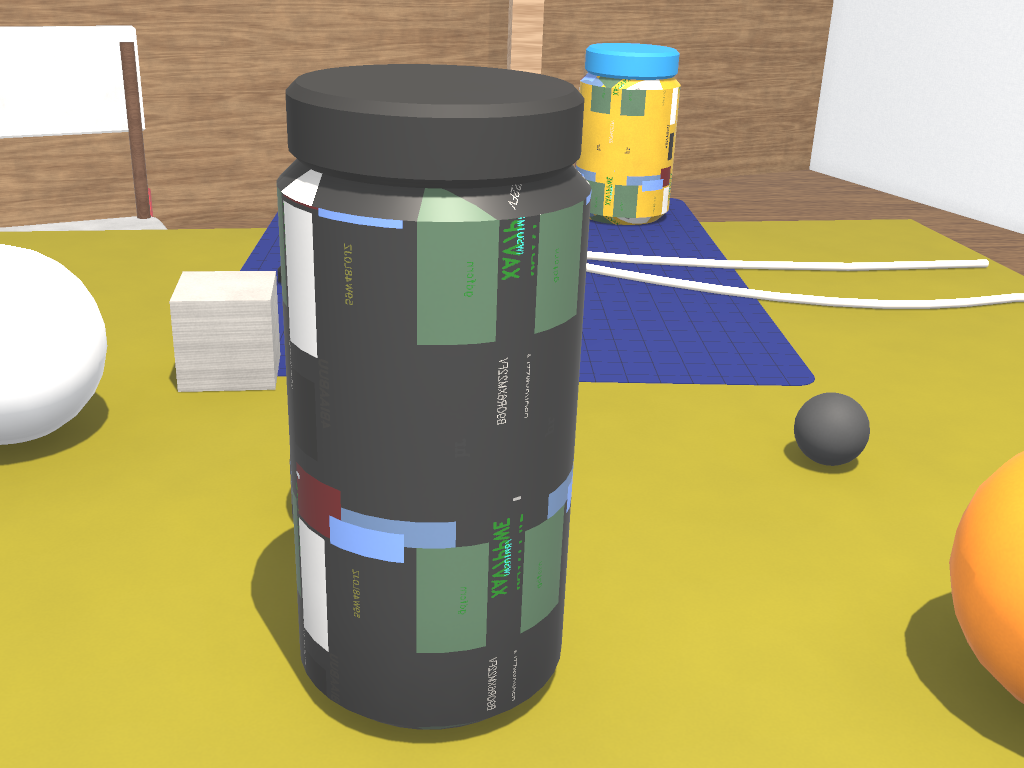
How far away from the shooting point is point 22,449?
0.368 metres

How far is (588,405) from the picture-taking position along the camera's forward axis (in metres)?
0.418

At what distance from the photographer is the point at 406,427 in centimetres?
21.2

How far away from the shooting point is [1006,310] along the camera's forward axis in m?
0.541

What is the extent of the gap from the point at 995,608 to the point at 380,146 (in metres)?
0.167

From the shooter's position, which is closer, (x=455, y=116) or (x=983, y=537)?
(x=455, y=116)

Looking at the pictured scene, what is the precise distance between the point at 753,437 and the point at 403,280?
0.747 ft

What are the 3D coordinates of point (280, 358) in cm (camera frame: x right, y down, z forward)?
(-9.6, -1.1, 44.9)

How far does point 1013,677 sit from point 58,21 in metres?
3.867

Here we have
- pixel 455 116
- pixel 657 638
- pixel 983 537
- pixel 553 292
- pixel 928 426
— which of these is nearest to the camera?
pixel 455 116

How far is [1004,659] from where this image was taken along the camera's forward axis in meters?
0.244

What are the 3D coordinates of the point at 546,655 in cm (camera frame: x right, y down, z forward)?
(0.8, 6.3, 25.2)

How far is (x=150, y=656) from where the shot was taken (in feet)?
0.884

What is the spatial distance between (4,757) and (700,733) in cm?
15.4

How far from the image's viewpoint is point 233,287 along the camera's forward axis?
1.369ft

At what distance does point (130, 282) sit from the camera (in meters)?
0.533

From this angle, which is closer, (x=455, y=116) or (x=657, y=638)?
(x=455, y=116)

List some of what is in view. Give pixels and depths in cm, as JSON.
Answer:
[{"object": "block", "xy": [226, 330], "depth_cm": 40.8}]
